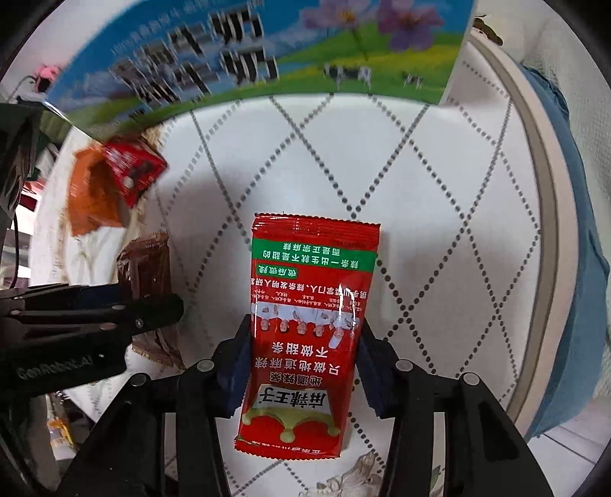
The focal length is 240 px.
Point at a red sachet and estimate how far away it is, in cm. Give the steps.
Pixel: (309, 325)
Opposite edges: (251, 334), (358, 343)
Apparent size = √((358 - 251)² + (343 - 334)²) = 107 px
Actual size ≈ 4.8 cm
Distance = focal length · actual size / apparent size = 240 · 4.8 / 107 = 10.8 cm
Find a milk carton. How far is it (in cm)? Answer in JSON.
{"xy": [267, 57], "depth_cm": 10.2}
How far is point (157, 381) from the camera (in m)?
0.069
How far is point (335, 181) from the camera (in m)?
0.129
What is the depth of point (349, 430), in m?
0.117
